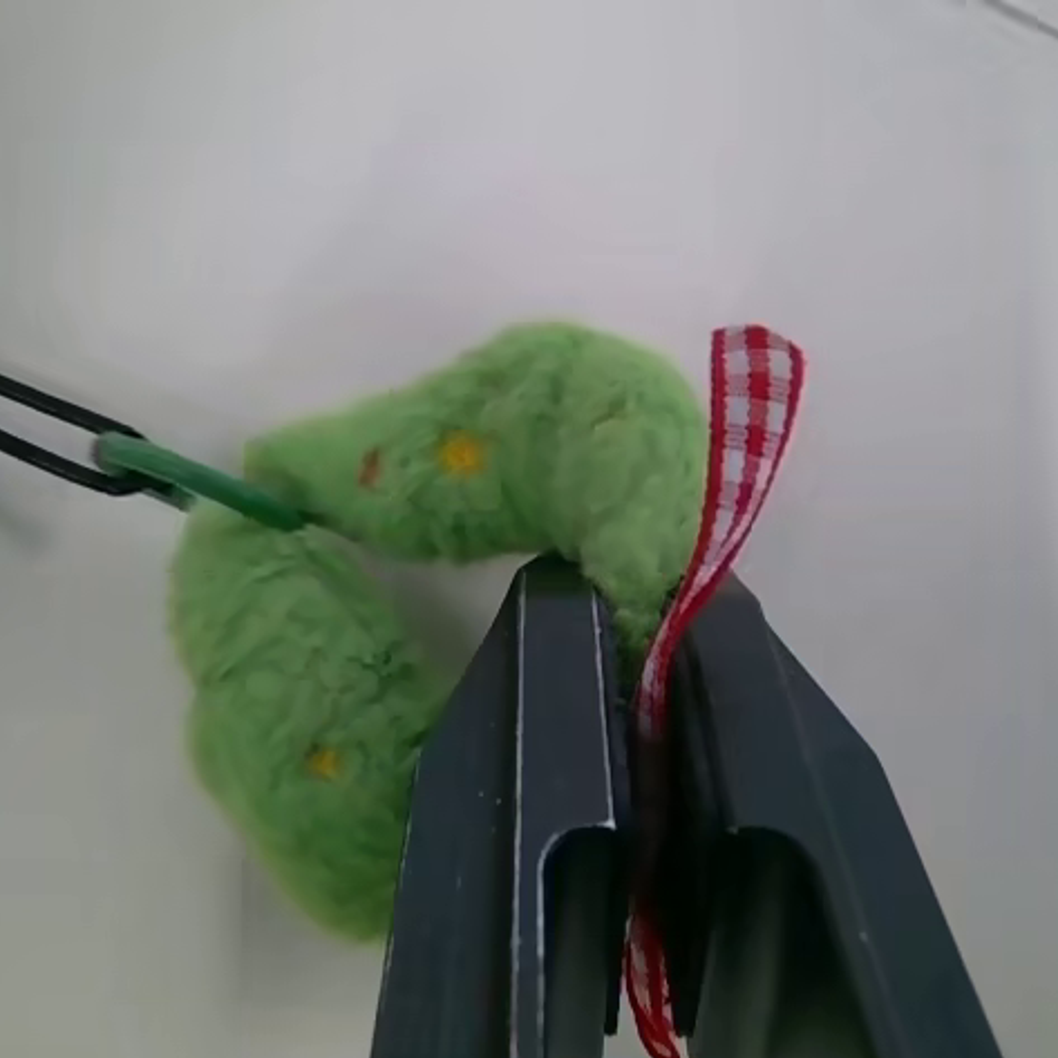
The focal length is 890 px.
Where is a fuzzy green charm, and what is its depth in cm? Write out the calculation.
Position in the image: (560, 437)
Edges: (216, 798), (629, 345)
Apparent span = √((629 − 216)² + (798 − 345)²) = 613 px
Actual span ≈ 6.0 cm
Distance from the camera = focal length × actual span / apparent span = 890 × 6.0 / 613 = 8.7 cm
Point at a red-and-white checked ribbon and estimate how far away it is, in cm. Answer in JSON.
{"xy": [757, 367], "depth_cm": 7.4}
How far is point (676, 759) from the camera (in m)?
0.068
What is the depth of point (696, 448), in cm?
8.2
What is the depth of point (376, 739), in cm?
8.2
